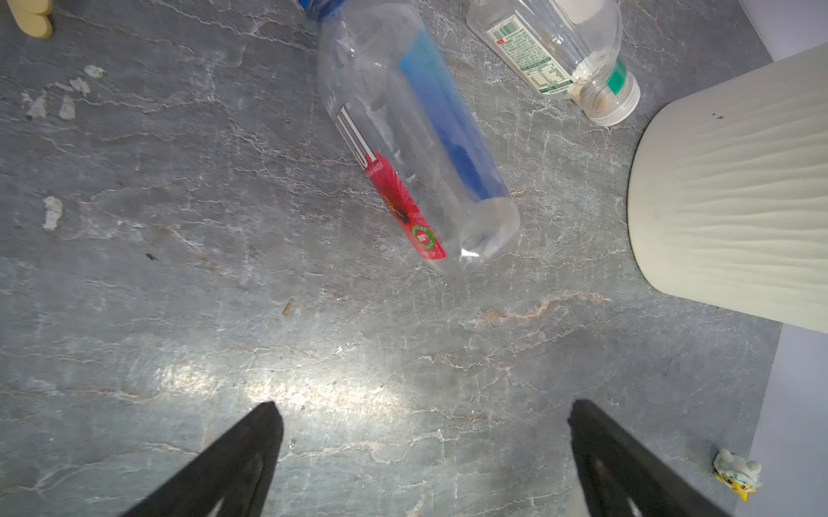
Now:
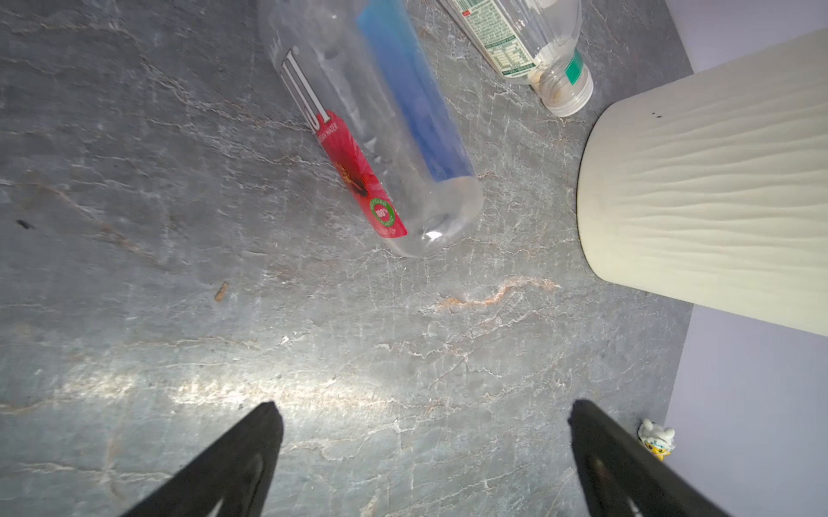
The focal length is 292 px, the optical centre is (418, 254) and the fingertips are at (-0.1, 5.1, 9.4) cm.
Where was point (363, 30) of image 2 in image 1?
[403, 72]
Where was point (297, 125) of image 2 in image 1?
[348, 161]
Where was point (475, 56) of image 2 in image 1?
[511, 77]
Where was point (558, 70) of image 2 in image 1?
[599, 82]
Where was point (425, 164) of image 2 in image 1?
[463, 186]
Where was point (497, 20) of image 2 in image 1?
[532, 46]
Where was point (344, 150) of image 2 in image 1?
[388, 184]
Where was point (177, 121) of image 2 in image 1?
[255, 167]
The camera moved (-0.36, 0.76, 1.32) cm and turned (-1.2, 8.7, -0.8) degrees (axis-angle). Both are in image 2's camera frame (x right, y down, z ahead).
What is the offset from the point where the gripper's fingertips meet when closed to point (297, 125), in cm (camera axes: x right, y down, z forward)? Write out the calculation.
In image 1: (348, 161)
Lens distortion: small, but non-square pixels can throw off triangulation
Depth by eye ≈ 17.3 cm
Right of the camera ≈ -7.2 cm
Down from the camera ≈ -7.2 cm
From the fingertips = (right, down, depth) − fingertips = (-7.2, -7.2, 17.3) − (-0.1, 5.1, 9.4) = (-7.1, -12.3, 7.9) cm
Would closing now pinch that exact spot? no
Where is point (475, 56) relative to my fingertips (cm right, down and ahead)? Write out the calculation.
In image 1: (511, 77)
Lens distortion: small
Corrected for the turn = (511, 77) rotated by (1.2, -8.7, 0.8) degrees = (467, 76)
Shift in y = 76 − 56 = 20 px
Pixels from centre = 76 − 254 = -178 px
Depth = (focal length × move down − pixels from centre × move ahead) / shift = (292 × 0.76 − (-178) × 1.32) / 20 = (221.92 − (-234.96)) / 20 = 456.88 / 20 = 22.8 cm
Right of the camera ≈ 4.4 cm
Down from the camera ≈ -14.5 cm
From the fingertips = (right, down, depth) − fingertips = (4.4, -14.5, 22.8) − (-0.1, 5.1, 9.4) = (4.5, -19.6, 13.4) cm
Would closing now pinch that exact spot? no
